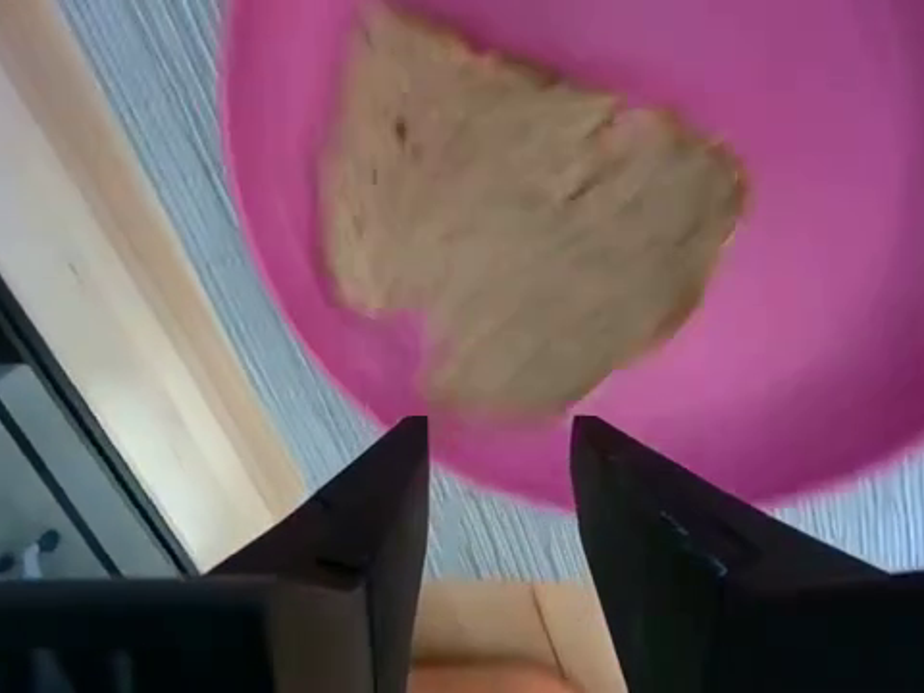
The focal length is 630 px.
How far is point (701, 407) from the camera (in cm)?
18.7
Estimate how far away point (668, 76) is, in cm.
15.2
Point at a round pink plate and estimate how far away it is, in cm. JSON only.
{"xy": [921, 347], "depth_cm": 15.1}
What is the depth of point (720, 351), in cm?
17.9
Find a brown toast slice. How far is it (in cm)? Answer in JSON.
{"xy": [514, 230], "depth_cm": 17.1}
